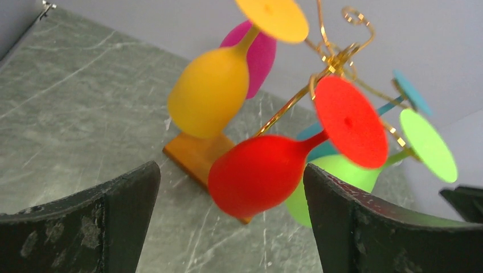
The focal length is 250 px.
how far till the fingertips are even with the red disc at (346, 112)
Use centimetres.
4.7 cm more.
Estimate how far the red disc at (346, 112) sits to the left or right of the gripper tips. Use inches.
Roughly 3.2 in to the right.
